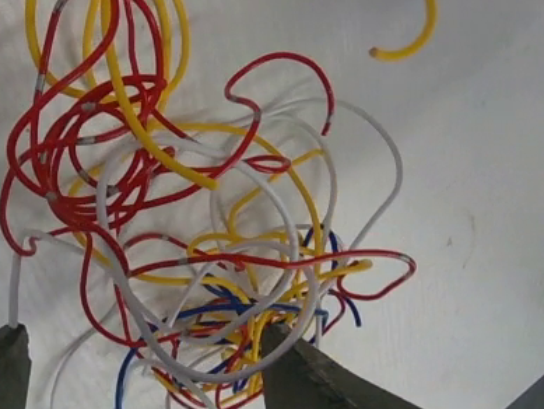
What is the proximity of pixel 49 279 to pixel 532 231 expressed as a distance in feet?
0.965

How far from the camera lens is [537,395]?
0.537 metres

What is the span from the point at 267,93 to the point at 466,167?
134mm

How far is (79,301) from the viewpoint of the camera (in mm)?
182

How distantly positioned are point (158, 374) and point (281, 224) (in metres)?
0.073

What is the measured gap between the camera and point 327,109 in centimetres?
22.1

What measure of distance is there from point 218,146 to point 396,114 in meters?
0.084

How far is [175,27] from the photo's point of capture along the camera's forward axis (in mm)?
167

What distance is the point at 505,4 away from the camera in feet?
0.861

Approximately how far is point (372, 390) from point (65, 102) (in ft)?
0.340

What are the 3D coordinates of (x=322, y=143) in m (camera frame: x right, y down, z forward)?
(0.017, -0.021, 0.225)

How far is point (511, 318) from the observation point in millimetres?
416

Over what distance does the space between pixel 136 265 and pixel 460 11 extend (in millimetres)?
154

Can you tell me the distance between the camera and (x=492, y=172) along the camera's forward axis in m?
0.316

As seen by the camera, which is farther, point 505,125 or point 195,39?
point 505,125

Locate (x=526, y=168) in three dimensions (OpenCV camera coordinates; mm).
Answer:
(126, -17, 336)

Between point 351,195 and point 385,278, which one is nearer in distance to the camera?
point 351,195

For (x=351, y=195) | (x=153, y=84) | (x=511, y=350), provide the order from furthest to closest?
(x=511, y=350)
(x=351, y=195)
(x=153, y=84)

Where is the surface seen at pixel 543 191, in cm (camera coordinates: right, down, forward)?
(14.4, -0.6, 36.0)

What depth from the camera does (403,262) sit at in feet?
0.985

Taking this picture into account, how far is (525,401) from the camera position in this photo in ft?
1.708

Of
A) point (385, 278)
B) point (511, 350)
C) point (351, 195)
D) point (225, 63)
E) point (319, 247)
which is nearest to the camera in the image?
point (225, 63)

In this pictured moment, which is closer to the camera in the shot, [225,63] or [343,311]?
[225,63]
